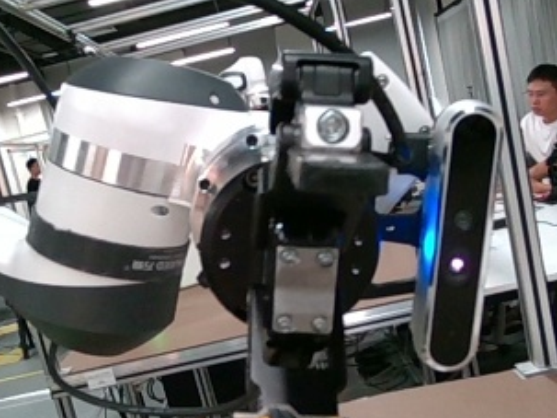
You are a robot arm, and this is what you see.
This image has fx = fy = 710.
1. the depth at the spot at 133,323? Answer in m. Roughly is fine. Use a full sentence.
From the viewpoint of this photo, the spot at 133,323 is 0.38 m away.
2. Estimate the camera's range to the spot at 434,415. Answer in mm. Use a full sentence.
The range from the camera to the spot at 434,415 is 1212 mm.
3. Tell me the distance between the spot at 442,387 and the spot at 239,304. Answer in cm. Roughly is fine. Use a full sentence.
The vector from the spot at 442,387 to the spot at 239,304 has a length of 108 cm.
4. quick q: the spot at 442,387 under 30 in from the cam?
no
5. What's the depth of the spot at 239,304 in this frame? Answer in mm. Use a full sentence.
The estimated depth of the spot at 239,304 from the camera is 322 mm.
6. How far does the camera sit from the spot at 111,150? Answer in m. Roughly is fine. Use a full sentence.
The camera sees the spot at 111,150 at a depth of 0.35 m.
